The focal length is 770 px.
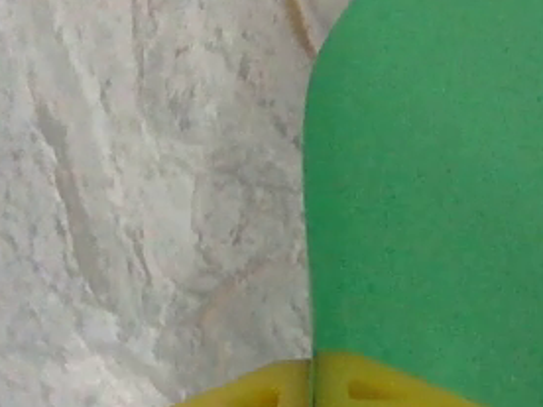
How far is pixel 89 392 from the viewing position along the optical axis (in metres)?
0.15

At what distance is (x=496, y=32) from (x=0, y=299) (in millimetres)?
109

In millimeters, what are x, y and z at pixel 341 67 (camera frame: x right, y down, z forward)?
(13, -25, 141)

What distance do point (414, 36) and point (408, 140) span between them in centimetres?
2.0

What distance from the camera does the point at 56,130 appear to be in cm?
16.1

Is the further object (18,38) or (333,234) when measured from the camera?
(18,38)

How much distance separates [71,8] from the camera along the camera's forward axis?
6.54 inches

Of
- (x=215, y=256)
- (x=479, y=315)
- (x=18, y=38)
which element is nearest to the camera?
(x=479, y=315)

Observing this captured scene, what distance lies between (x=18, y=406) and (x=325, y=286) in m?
0.06

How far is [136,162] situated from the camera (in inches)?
6.05

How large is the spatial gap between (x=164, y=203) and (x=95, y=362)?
3.2 cm

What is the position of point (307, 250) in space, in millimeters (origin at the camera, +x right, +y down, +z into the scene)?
(7, 8, 139)

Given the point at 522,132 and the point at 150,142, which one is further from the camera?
the point at 150,142

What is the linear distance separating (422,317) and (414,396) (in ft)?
0.15

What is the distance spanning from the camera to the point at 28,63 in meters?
0.17

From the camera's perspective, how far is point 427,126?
0.430 ft

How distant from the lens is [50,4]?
0.17 m

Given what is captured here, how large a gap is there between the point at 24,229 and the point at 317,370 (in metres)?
0.09

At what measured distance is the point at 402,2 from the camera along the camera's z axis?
0.452ft

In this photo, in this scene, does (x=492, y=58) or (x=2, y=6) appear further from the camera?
(x=2, y=6)

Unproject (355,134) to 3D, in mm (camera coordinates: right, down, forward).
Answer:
(15, -12, 137)

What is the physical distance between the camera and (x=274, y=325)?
13.8cm

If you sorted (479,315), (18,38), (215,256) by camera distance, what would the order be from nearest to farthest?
(479,315), (215,256), (18,38)
